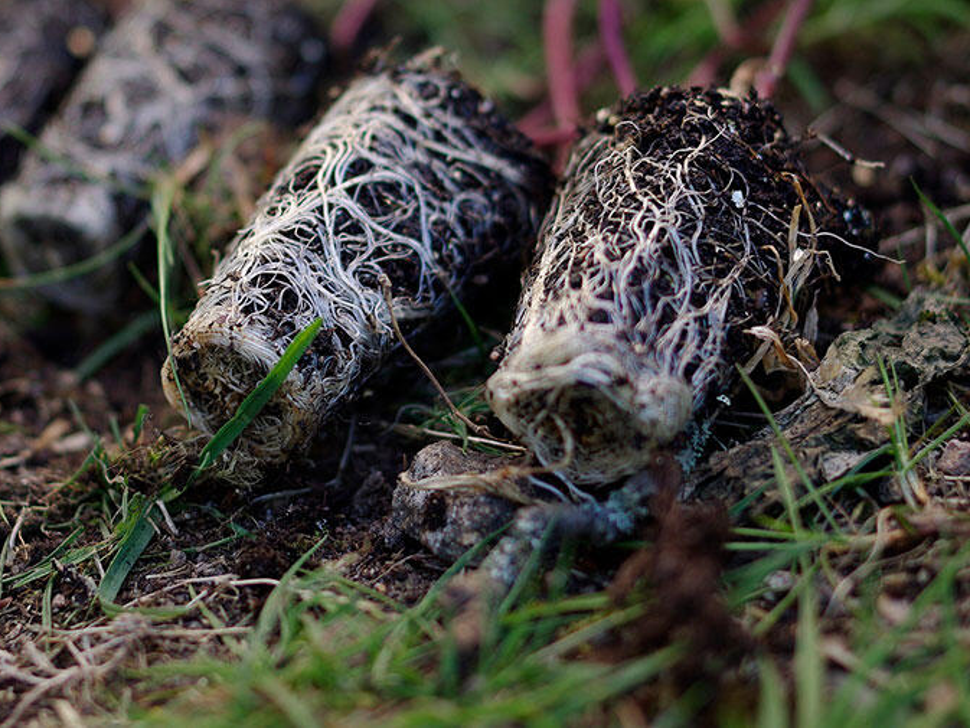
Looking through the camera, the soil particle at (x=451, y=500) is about 12.3cm away.
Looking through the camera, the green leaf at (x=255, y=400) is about 12.5cm away.
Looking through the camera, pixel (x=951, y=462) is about 12.3cm away.
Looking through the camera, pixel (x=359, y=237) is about 13.7cm away.
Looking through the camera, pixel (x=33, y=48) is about 18.7cm away.
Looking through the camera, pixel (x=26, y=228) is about 16.2cm away.
